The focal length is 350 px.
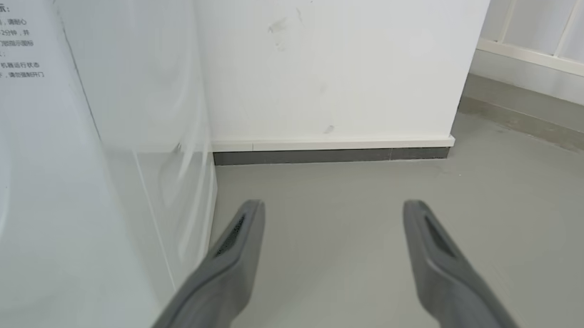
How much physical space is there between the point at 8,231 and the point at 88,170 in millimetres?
108

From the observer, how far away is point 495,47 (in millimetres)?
1379

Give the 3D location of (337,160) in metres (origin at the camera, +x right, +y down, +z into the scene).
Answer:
(0.134, -0.013, 1.042)

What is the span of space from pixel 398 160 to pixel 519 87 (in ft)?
2.641

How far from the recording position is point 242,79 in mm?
907

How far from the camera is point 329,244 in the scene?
775 mm

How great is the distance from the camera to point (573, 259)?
0.719 metres

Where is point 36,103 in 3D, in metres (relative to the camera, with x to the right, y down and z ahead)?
(-0.180, -0.042, 0.267)

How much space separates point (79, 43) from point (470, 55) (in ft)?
2.986

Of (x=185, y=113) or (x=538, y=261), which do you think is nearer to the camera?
(x=185, y=113)

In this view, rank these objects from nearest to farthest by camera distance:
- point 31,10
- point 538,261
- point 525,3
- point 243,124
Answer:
point 31,10 < point 538,261 < point 243,124 < point 525,3

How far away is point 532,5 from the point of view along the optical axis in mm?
1254

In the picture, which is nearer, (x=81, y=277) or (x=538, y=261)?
(x=81, y=277)

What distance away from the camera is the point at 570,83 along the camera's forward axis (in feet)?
4.299

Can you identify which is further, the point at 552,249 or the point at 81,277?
the point at 552,249

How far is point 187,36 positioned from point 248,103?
0.998 ft

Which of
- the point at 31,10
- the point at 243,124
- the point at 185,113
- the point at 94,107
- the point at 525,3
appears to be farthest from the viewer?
the point at 525,3

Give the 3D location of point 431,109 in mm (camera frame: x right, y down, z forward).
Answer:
(393, -156, 975)

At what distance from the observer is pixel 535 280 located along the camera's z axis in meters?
0.677

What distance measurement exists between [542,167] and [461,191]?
13.39 inches

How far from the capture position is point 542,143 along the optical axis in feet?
3.795

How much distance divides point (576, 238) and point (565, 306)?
242 millimetres

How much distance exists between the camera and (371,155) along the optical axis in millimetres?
1040
